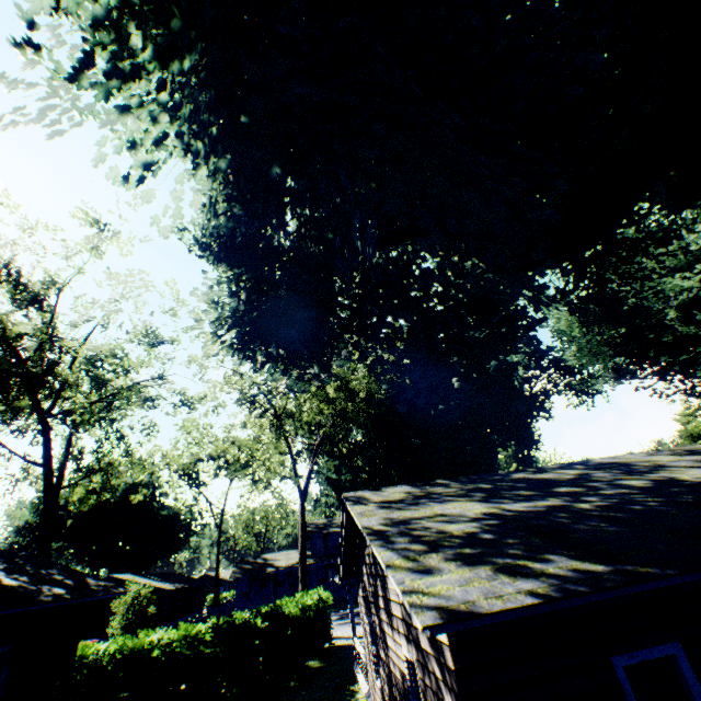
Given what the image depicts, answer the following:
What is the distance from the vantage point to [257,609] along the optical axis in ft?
44.7

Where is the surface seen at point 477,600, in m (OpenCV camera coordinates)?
(1.36, 2.69, 3.76)

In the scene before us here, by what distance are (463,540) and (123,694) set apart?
24.7 ft

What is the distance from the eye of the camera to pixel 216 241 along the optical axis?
9734 millimetres

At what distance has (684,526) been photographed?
16.9 feet

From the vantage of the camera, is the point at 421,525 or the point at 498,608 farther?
the point at 421,525

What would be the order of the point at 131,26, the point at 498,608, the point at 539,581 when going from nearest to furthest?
the point at 498,608 < the point at 539,581 < the point at 131,26

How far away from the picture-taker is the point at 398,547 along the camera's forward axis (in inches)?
218

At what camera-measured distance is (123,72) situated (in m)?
4.60

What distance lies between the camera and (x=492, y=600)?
3729 mm

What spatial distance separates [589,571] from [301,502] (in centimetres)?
2687

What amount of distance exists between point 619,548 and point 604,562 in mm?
573

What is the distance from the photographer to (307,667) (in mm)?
17438

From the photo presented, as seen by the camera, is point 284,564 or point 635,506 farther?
point 284,564

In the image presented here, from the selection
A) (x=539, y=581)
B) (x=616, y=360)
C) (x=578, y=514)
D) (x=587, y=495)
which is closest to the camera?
(x=539, y=581)

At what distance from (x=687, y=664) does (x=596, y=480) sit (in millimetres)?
4306

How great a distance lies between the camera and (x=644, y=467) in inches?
366

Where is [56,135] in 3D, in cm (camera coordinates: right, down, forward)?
(-565, -414, 674)

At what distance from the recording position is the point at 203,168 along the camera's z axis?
6070 mm

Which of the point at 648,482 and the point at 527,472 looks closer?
the point at 648,482

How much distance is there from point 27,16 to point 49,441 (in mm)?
19373

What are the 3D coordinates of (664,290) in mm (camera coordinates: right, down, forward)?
(22075, -4199, 24656)

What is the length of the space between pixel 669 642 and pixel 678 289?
26.7m
